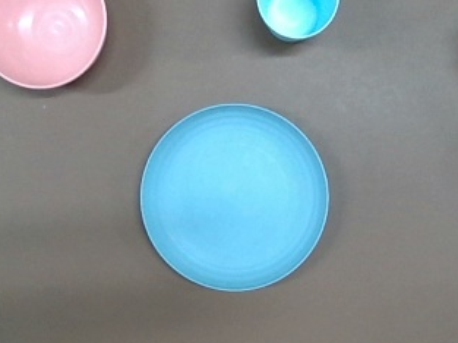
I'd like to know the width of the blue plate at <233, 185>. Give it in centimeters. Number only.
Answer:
20.3
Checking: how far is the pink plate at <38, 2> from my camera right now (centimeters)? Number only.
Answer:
59.6
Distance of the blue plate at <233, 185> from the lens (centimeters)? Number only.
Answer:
62.4
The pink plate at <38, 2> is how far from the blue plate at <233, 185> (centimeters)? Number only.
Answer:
28.3
